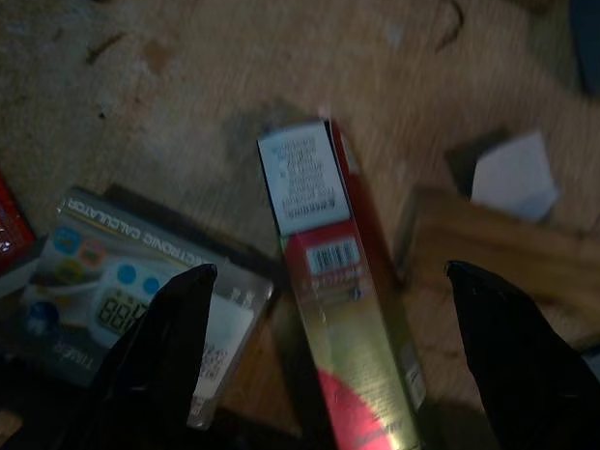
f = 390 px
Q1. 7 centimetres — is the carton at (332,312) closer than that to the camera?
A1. no

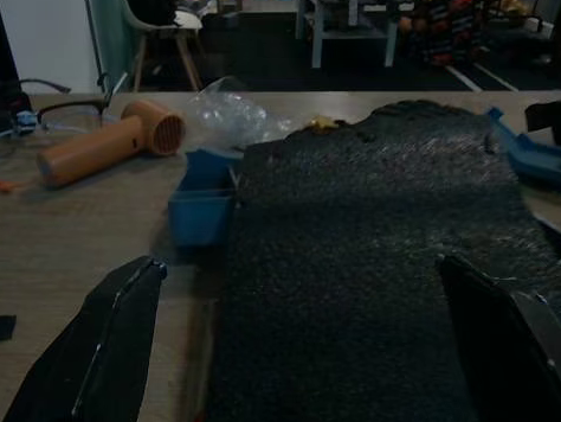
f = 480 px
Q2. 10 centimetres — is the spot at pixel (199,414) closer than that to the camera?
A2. no

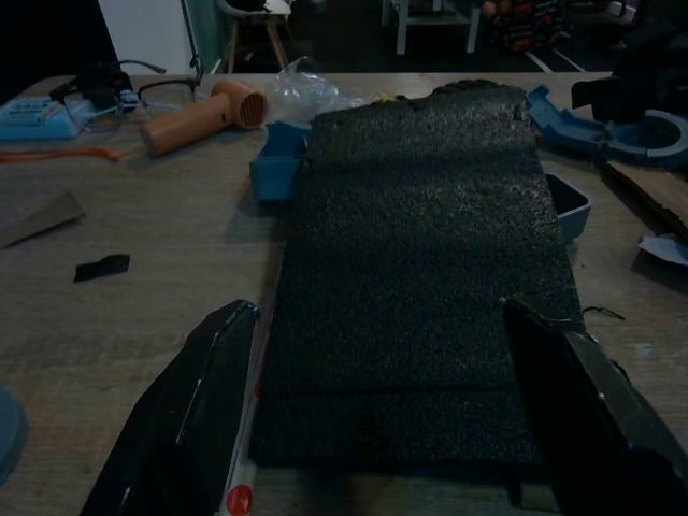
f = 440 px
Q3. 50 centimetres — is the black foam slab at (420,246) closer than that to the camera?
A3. yes

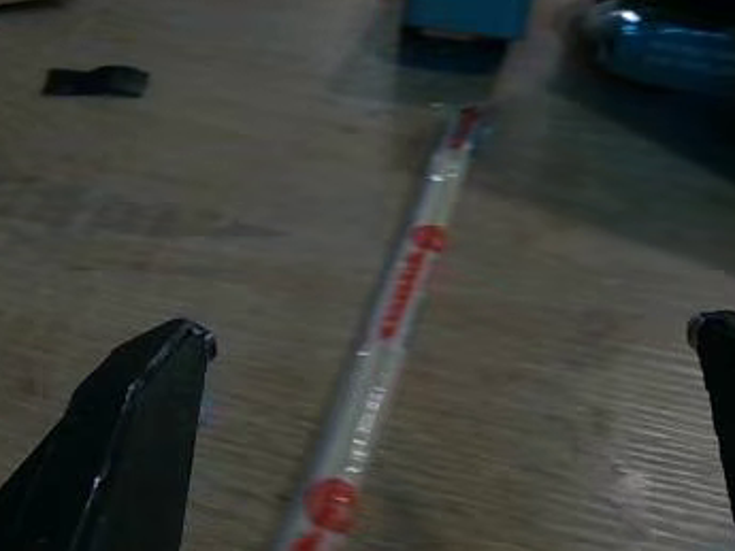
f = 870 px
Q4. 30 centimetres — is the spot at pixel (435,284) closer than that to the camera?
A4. yes

